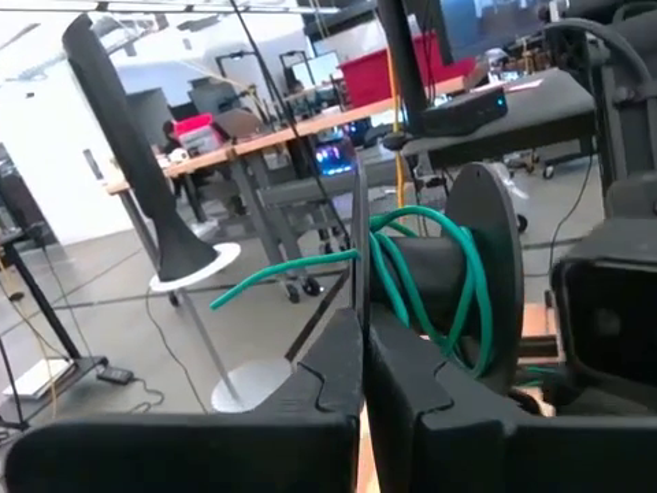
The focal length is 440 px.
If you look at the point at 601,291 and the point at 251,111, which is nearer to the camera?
the point at 601,291

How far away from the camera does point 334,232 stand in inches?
123.99

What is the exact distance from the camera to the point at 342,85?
2125mm

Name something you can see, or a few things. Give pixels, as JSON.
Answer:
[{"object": "teal cord", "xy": [327, 259]}]

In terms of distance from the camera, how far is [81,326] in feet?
11.432

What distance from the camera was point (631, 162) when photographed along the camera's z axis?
253 millimetres

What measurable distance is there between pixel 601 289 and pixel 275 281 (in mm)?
3021

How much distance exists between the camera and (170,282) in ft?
5.590

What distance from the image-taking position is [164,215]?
1708 millimetres

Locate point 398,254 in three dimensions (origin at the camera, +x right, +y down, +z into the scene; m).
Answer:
(0.020, 0.002, 0.128)

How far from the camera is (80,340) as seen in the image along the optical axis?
312.3 centimetres

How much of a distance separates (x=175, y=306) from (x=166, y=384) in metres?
1.075

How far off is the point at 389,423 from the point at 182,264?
1.763 metres

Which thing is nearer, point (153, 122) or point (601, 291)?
point (601, 291)

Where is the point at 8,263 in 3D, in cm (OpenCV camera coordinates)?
(-164.3, 8.8, 223.0)

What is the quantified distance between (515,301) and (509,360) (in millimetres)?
15

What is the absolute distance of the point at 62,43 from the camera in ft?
4.984

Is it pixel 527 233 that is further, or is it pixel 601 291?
pixel 527 233
